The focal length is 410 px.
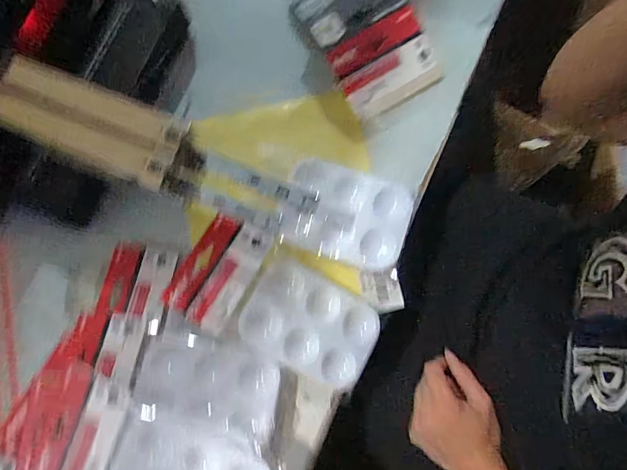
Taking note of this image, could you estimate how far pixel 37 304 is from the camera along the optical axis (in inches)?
15.37

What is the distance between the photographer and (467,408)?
0.40 metres

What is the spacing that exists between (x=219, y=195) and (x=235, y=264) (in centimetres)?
7.4

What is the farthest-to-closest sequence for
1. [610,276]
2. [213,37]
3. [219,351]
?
[213,37]
[219,351]
[610,276]

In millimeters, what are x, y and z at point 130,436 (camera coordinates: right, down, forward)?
(-149, 164, 332)

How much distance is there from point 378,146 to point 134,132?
0.823 feet

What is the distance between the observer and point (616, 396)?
0.784 feet

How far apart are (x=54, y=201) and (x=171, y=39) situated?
214 millimetres

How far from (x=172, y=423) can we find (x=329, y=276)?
186 mm

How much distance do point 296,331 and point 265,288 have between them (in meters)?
0.05

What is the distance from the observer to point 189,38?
0.46m

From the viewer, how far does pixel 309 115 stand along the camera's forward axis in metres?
0.43

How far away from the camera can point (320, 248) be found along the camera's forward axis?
1.296 ft

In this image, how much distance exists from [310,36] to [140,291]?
300 millimetres

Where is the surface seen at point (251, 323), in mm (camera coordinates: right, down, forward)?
(-57, 82, 377)

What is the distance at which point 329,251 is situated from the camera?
39.6 cm

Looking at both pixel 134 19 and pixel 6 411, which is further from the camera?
pixel 134 19

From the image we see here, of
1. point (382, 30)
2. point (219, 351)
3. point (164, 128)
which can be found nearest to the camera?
point (164, 128)

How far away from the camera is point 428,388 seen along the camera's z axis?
1.319 feet

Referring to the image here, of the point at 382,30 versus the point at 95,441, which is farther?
the point at 382,30

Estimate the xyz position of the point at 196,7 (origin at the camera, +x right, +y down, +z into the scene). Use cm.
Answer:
(-13.1, -25.3, 45.4)

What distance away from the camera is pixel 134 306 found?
385 millimetres

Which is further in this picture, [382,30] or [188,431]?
[382,30]
